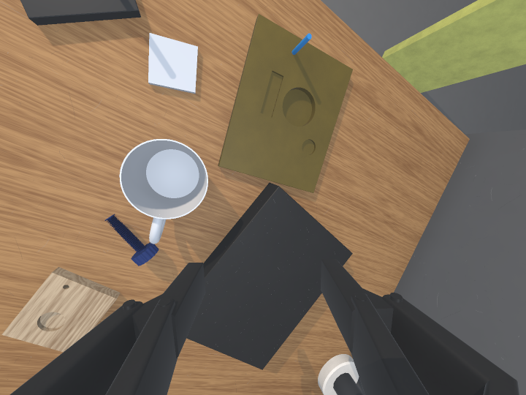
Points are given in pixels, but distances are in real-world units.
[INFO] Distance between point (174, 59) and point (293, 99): 15.4 centimeters
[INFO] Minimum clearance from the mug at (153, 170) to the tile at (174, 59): 6.7 centimeters
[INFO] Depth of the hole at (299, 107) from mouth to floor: 0.9 centimeters
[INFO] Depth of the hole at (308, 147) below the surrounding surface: 0.4 centimeters
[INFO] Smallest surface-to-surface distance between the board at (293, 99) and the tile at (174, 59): 4.8 centimeters
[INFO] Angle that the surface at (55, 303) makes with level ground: 0°
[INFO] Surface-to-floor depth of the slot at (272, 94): 0.3 centimeters
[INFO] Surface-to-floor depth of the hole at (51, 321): 0.5 centimeters
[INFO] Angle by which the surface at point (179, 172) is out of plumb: 90°
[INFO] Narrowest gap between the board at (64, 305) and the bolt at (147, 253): 5.2 centimeters
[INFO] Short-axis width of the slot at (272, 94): 1.7 centimeters
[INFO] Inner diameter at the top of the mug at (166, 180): 7.4 centimeters
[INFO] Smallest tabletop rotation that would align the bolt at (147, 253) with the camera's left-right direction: 58°
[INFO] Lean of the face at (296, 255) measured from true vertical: 90°
